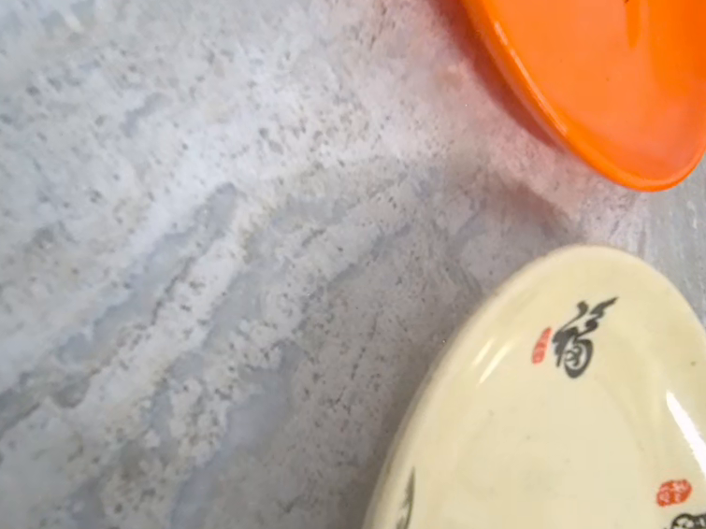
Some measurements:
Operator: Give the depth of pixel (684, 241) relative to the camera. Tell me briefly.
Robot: Roughly 22.8 centimetres.
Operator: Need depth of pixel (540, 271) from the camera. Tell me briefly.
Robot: Estimated at 12.0 centimetres.
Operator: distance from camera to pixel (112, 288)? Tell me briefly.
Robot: Pixel (112, 288) sits about 9.3 centimetres away.
